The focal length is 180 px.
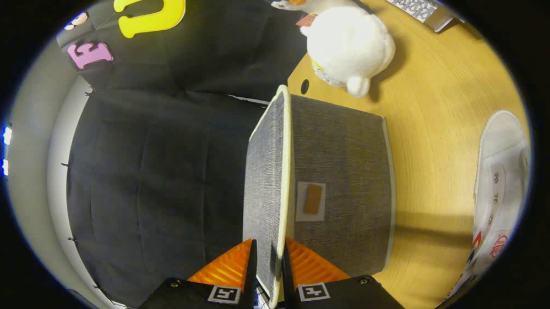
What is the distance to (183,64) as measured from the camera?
0.672 m

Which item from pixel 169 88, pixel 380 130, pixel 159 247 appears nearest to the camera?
pixel 380 130

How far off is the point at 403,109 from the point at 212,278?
299 mm

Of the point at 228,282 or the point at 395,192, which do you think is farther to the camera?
the point at 395,192

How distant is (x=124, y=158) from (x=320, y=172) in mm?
1167

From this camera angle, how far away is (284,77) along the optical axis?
80.0 centimetres

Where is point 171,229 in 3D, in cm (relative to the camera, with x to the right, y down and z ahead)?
(-56.4, 45.8, 78.7)

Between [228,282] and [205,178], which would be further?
[205,178]

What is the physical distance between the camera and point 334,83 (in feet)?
0.978

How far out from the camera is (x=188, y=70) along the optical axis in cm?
73.2

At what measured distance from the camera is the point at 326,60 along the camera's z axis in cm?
23.7

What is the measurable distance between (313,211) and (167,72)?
3.263 ft

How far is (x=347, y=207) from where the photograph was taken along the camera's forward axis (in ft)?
0.546

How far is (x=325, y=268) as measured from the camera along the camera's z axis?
84 millimetres

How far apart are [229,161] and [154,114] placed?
0.622 meters

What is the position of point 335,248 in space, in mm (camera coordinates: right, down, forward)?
(61, 107, 150)

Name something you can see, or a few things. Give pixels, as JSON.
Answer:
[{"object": "warm yellow wooden desk", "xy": [439, 126]}]

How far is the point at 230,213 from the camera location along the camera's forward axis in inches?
35.40
